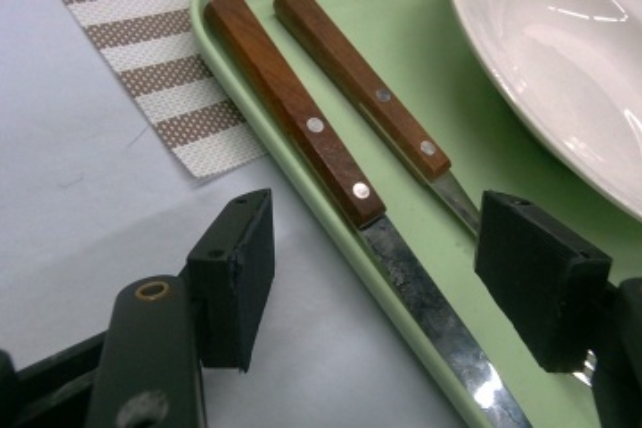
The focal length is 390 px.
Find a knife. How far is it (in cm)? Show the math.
Position in the image: (409, 271)
Edges: (353, 225), (383, 205)
Apparent span = sqrt((383 - 353)^2 + (225 - 205)^2) = 36 px
Real span ≈ 1.2 cm
Distance = focal length * real span / apparent span = 390 * 1.2 / 36 = 13.0 cm
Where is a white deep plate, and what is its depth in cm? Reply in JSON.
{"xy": [600, 65], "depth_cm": 23.4}
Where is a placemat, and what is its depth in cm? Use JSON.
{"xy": [138, 31], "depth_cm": 14.1}
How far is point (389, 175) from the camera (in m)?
0.15
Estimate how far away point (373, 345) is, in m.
0.12
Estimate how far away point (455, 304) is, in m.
0.13
